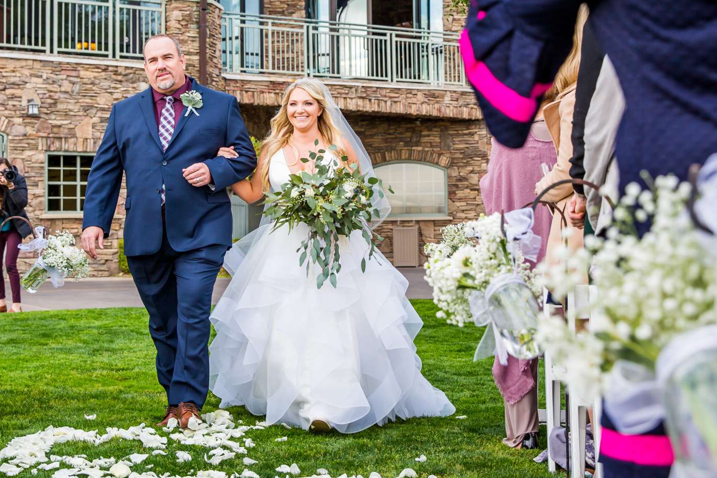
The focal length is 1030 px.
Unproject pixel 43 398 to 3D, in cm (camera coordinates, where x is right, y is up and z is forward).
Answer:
(-212, -107, 691)

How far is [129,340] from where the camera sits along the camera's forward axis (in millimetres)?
10213

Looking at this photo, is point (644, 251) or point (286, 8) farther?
point (286, 8)

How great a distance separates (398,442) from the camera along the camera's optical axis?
5.45 meters

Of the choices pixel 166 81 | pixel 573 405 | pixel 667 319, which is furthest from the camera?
pixel 166 81

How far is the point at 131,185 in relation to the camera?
5906 mm

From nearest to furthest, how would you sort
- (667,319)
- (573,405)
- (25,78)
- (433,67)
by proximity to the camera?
(667,319) → (573,405) → (25,78) → (433,67)

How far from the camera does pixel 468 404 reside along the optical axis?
6.78m

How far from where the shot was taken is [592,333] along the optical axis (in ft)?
4.26

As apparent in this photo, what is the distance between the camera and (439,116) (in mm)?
22854

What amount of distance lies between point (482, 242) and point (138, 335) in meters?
8.97

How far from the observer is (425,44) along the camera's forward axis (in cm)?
2281

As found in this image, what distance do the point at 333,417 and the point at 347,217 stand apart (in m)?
1.14

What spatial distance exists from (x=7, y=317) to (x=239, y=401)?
6487mm

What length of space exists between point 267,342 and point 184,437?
879 mm

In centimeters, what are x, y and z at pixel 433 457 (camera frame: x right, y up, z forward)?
(36, -105, 509)

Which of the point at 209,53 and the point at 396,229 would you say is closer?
the point at 209,53

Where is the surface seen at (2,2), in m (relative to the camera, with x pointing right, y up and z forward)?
(-6.42, 4.25, 18.08)

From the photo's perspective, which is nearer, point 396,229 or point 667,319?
point 667,319

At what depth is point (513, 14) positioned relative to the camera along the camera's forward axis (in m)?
1.60

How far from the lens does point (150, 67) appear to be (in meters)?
5.93

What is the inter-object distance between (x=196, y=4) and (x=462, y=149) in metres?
7.72

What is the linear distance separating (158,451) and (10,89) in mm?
13673
